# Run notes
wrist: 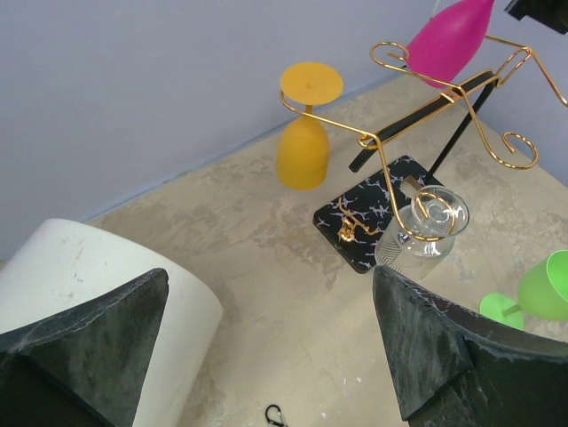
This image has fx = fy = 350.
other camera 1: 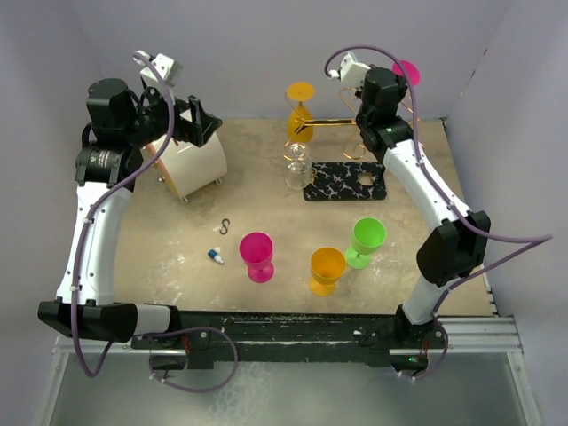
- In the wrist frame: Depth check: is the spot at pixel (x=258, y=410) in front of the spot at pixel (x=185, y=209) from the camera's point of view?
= yep
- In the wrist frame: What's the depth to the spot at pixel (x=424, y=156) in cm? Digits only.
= 75
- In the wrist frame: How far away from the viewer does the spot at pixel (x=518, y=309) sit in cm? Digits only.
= 55
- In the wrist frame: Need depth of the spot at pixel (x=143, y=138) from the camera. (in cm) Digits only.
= 58
